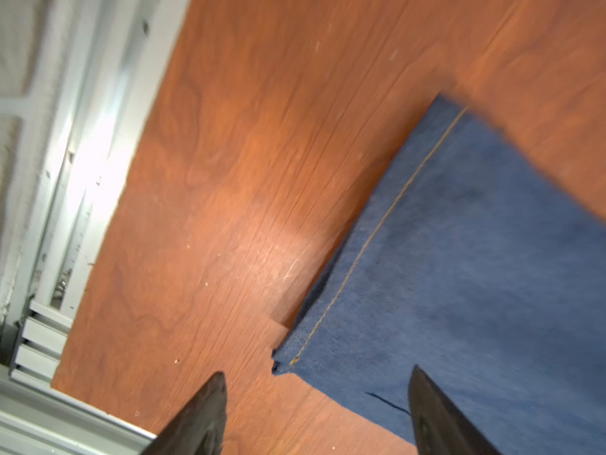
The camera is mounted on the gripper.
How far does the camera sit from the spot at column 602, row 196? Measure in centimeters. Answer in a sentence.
The depth is 12.6 cm.
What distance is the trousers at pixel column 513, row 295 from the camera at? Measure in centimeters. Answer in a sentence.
The depth is 14.5 cm.
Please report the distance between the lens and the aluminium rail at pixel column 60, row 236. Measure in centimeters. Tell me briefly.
Depth: 18.7 cm.
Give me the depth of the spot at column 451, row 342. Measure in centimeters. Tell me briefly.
Roughly 15.9 cm.
